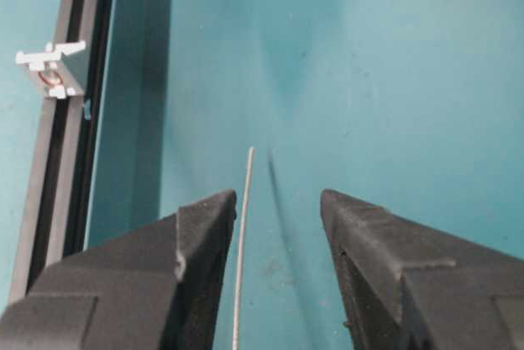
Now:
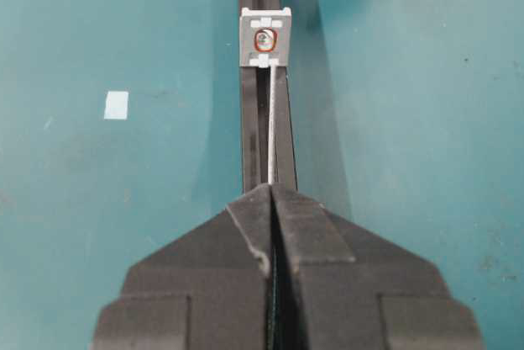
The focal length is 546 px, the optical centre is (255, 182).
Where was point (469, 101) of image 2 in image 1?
[295, 100]
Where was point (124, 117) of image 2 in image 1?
out of view
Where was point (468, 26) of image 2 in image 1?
[314, 13]
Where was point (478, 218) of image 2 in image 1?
[274, 224]
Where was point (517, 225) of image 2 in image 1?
[309, 231]
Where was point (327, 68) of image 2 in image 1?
[165, 71]
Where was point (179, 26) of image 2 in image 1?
[33, 33]
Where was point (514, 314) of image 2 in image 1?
[283, 318]
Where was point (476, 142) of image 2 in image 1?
[291, 145]
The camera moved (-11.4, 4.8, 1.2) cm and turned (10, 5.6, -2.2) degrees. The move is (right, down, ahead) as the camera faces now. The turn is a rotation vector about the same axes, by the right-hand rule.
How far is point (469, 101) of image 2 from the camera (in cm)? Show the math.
Match in image 1: (295, 100)
Lens distortion: small
Corrected for the turn = (295, 100) rotated by (-10, -5.6, 2.2) degrees = (243, 197)
Disparity in x = 243 - 469 = -226 px
Pixels from centre = 243 - 255 = -12 px
Depth = (focal length * move right - pixels from centre * move ahead) / disparity = (546 * (-11.4) - (-12) * 1.2) / (-226) = (-6224.4 - (-14.4)) / (-226) = -6210 / (-226) = 27.5 cm
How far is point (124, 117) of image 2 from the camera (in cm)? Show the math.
Match in image 1: out of view, so can't triangulate
Depth by eye ~ 26.1 cm
